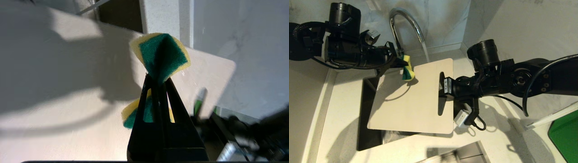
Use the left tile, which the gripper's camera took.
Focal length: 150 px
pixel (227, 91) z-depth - 0.504 metres
